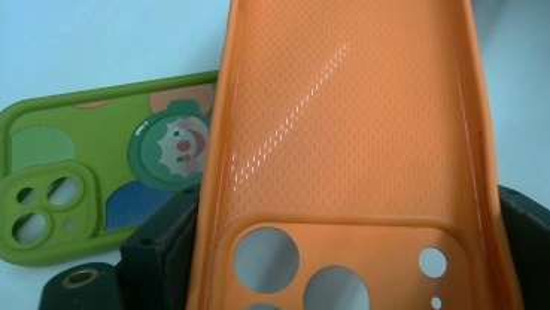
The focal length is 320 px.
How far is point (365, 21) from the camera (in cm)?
10.2
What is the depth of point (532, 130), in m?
0.182
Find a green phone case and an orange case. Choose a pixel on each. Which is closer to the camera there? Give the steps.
Green phone case: at (103, 146), depth ≈ 14.3 cm
Orange case: at (352, 164), depth ≈ 8.5 cm
Depths: 8.5 < 14.3
Closer to the camera: orange case
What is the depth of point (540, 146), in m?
0.179
